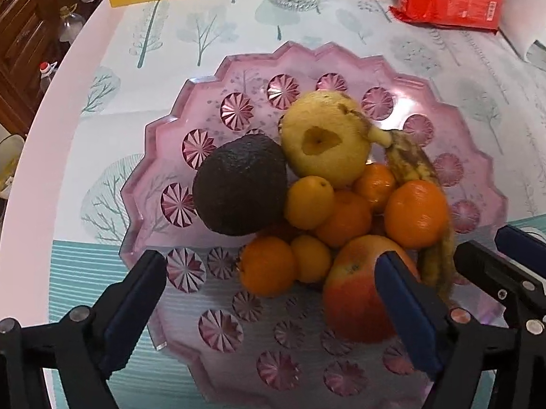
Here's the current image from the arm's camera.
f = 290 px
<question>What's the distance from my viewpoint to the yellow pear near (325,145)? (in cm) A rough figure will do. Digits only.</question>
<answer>20</answer>
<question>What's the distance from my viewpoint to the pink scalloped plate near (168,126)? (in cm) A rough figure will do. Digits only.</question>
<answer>19</answer>
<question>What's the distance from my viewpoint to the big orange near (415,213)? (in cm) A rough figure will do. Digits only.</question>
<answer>17</answer>
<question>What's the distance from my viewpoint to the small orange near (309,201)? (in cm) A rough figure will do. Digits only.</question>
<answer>18</answer>
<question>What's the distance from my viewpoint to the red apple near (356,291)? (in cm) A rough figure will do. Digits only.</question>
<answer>15</answer>
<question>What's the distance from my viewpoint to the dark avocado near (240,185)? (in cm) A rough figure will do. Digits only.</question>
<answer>16</answer>
